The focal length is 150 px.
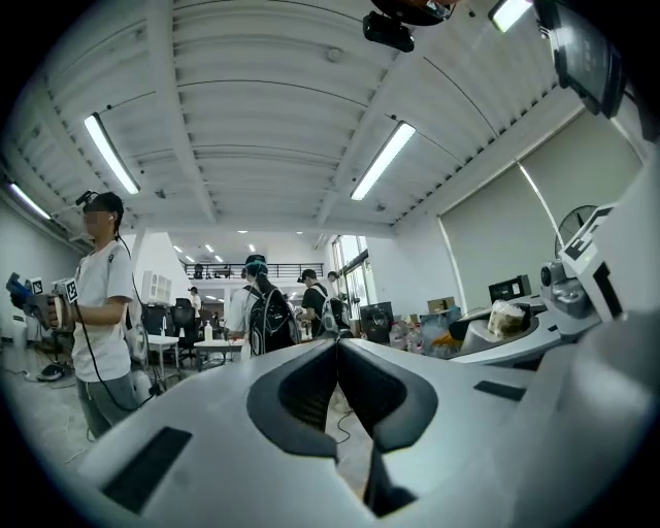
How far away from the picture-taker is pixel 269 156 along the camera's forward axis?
1.517 m

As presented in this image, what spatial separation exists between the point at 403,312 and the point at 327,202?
9.358 feet

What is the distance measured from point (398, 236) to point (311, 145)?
2688 millimetres

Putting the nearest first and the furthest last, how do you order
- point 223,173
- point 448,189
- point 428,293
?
point 223,173 → point 448,189 → point 428,293

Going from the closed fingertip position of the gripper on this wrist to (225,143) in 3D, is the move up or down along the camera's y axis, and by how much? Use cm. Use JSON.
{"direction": "up", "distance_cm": 132.5}

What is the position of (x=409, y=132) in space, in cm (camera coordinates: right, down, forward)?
(68.7, -118.3, 108.6)

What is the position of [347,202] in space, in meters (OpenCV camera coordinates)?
(0.221, -1.031, 2.570)

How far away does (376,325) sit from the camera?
3.061 m

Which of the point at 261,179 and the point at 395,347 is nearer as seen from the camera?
the point at 261,179

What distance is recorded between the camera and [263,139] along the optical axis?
1.302 meters

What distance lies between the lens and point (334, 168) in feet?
6.035

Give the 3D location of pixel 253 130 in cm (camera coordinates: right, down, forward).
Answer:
(-81.0, -132.6, 117.6)

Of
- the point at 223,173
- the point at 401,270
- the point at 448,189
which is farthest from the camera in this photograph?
the point at 401,270

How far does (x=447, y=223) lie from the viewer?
249.2cm

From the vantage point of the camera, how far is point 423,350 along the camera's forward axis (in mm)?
2131

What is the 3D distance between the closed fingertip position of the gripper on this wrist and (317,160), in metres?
2.054

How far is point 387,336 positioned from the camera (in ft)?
9.525

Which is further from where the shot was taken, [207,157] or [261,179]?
[261,179]

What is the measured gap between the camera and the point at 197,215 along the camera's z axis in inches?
80.98

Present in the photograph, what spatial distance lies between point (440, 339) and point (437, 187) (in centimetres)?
242.4

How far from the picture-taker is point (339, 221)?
302.6 cm

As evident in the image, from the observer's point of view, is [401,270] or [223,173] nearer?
[223,173]

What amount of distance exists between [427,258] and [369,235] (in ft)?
4.167

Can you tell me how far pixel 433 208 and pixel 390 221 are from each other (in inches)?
40.04

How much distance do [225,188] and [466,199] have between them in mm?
3806

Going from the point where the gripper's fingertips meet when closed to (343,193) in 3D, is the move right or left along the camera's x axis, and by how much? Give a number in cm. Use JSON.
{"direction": "right", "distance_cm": 14.6}

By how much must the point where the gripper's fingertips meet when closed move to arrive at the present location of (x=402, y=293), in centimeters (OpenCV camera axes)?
(155.1, 65.0, 323.5)
